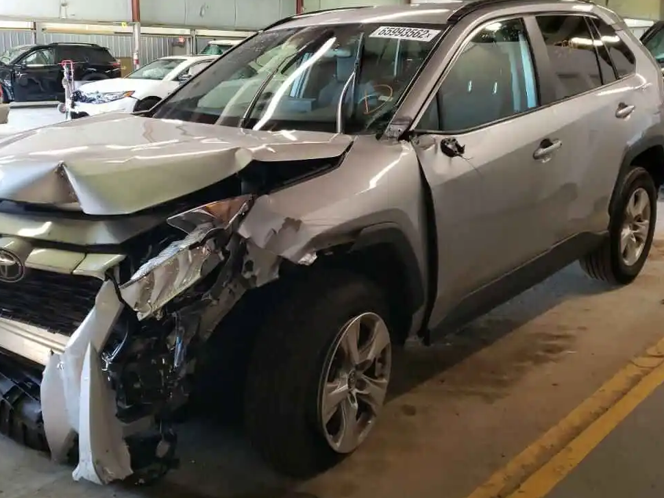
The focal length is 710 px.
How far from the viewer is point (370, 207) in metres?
2.54

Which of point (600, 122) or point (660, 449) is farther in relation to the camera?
point (600, 122)

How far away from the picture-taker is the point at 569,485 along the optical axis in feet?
8.84

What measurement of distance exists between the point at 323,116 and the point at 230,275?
107cm

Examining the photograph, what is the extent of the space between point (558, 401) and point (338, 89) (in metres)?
1.74

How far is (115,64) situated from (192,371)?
664 inches

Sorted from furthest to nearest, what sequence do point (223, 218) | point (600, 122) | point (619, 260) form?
point (619, 260) > point (600, 122) > point (223, 218)

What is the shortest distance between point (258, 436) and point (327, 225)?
2.56 ft

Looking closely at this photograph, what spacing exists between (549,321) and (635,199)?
3.35ft

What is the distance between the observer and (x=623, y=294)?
4693mm

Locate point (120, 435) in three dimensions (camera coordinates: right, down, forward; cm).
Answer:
(-66, 58, 220)

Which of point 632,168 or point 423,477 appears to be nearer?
point 423,477

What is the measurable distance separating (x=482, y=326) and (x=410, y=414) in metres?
1.14

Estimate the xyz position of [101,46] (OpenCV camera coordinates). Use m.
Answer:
(-6.18, -5.45, 18.64)

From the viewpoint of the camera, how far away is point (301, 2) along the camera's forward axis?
864 inches

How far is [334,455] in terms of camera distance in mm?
2669

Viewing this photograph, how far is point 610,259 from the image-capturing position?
4.54 m

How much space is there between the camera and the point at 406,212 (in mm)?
2698

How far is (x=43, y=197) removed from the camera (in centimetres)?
226

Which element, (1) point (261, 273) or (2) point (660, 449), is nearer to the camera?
(1) point (261, 273)

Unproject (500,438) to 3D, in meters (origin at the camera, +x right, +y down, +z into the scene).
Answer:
(0.70, 0.78, 3.00)

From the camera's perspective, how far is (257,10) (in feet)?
73.3

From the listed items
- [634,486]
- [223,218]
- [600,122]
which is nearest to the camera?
[223,218]
